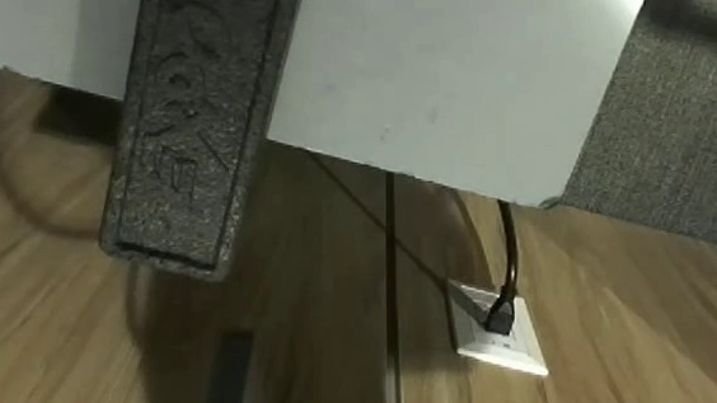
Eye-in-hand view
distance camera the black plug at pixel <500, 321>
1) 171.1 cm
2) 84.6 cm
2
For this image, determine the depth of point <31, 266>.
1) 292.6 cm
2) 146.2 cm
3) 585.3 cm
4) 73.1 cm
4
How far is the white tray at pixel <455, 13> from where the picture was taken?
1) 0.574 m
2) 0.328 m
2
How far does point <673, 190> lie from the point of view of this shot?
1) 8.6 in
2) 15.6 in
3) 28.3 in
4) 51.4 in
4
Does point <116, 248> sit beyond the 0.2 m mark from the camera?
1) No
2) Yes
2
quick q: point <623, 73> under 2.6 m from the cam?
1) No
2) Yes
2
